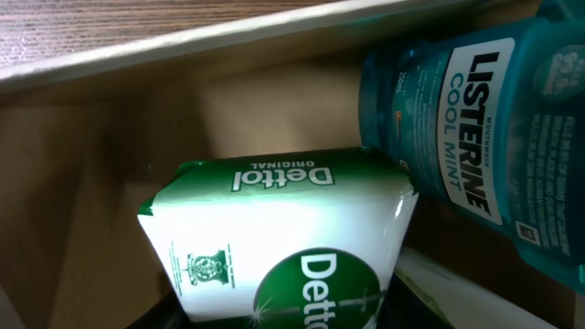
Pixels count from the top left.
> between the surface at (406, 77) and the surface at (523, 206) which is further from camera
The surface at (406, 77).
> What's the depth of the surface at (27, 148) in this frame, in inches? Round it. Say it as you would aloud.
Four inches.
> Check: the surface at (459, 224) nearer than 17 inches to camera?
Yep.
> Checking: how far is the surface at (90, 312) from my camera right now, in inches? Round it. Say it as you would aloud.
Four inches.
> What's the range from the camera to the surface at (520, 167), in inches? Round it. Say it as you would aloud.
Three inches.
